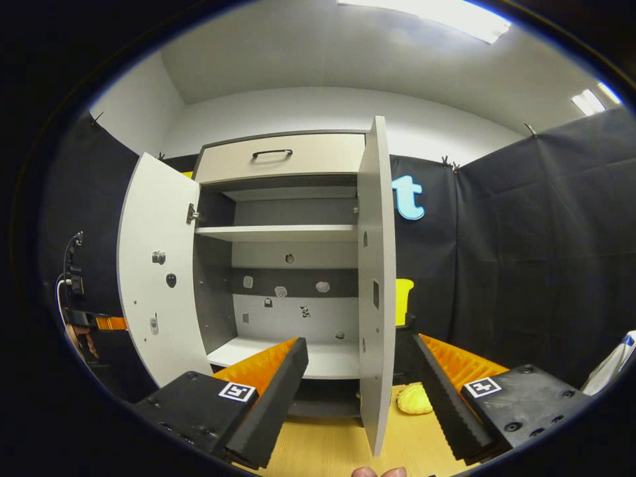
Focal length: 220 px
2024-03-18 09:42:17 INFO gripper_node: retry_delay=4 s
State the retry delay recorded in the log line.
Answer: The retry delay is 4 s.
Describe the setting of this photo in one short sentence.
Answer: It is an indoor space with black curtains or sheets hung around the sides and white walls above.
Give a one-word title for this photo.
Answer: Cabinet
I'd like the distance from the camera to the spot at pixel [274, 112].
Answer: Around 143.2cm.
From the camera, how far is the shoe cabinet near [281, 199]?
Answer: Around 72.7cm.
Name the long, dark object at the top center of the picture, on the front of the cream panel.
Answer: A drawer handle
